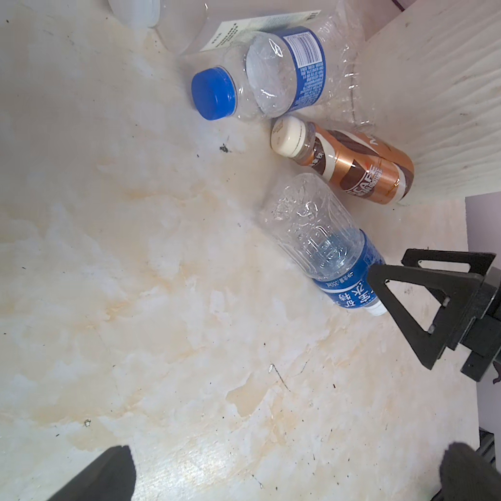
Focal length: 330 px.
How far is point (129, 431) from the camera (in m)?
0.21
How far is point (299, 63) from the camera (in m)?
0.26
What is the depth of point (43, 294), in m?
0.18
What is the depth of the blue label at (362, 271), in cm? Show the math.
Physical size ≈ 6.1 cm
Edges: (334, 300), (380, 254)
Apparent size = √((380 - 334)² + (300 - 254)²) = 65 px
Distance = focal length · physical size / apparent size = 330 · 6.1 / 65 = 31.0 cm
